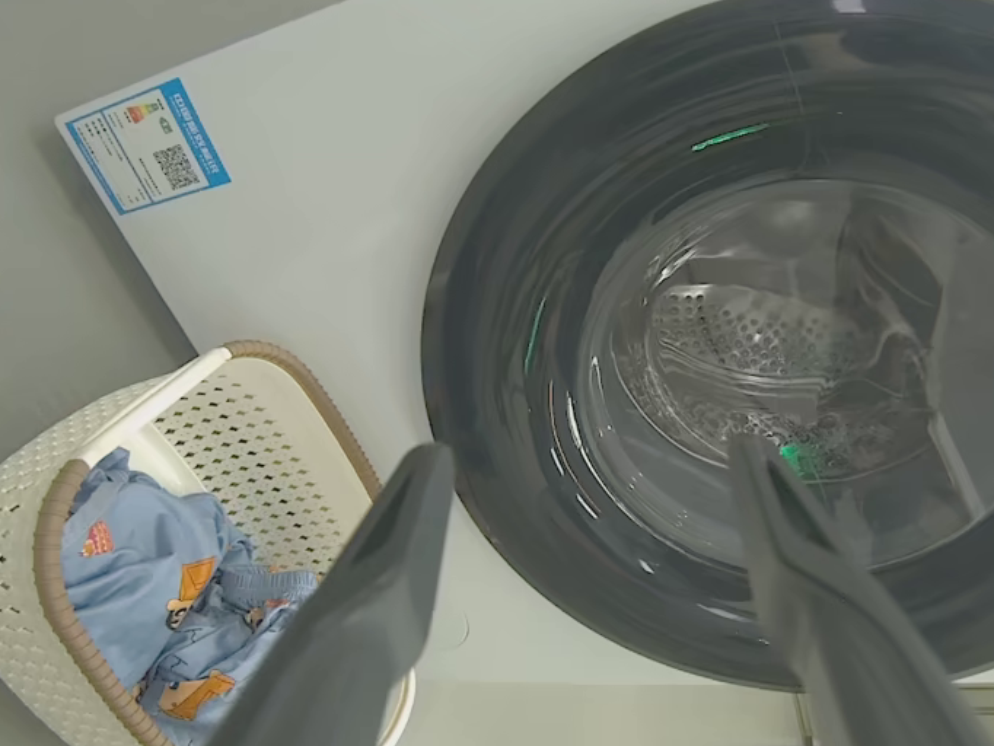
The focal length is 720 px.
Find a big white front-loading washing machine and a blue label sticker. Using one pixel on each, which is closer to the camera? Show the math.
Big white front-loading washing machine: pixel (913, 155), depth ~ 37.2 cm
Blue label sticker: pixel (142, 140), depth ~ 44.5 cm
Compare the depths: 37.2 < 44.5
Answer: big white front-loading washing machine
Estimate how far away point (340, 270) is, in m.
0.466
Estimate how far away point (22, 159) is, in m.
0.460
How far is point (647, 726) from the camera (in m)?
1.472
